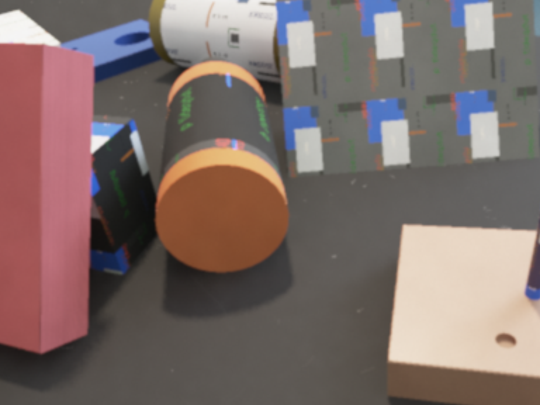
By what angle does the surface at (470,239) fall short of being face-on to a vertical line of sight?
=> 0 degrees.
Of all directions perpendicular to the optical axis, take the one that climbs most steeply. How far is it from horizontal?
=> 56 degrees.
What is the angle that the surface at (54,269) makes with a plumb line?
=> 0 degrees.
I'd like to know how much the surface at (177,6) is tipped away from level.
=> 42 degrees.
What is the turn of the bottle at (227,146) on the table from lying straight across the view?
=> 85 degrees.
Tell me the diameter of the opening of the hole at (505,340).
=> 0.3 in.
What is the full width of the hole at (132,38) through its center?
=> 1.5 in.
